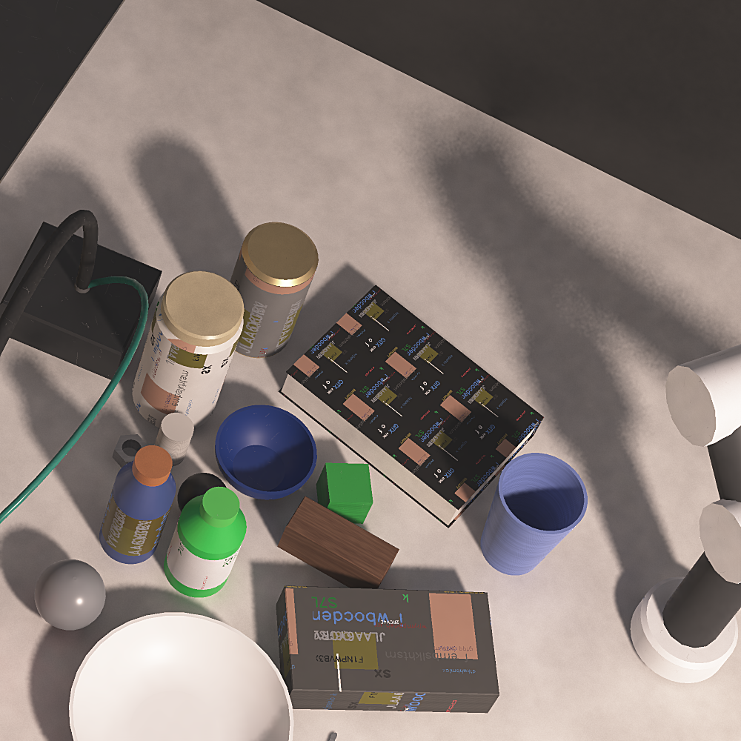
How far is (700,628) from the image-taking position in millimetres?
2075

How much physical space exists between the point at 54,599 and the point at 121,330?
265 millimetres

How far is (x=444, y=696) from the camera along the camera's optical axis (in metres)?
2.027

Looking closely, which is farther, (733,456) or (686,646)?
(686,646)

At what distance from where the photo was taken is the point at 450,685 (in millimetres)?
2028

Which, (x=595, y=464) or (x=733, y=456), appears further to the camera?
(x=595, y=464)

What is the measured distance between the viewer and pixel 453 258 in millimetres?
2305

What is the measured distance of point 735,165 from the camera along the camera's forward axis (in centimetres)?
232.5

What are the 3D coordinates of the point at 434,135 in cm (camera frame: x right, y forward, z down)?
(6.1, 237.6, -22.3)

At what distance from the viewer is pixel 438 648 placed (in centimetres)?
204.3

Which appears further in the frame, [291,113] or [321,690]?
[291,113]

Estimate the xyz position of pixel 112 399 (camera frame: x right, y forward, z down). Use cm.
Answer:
(-22.1, 213.9, 2.5)

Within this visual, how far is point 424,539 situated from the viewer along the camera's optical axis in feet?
7.015

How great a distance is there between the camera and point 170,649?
2010 millimetres

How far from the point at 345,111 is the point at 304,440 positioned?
38.7 cm

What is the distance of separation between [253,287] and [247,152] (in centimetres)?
24.3

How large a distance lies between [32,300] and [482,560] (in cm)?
44.2
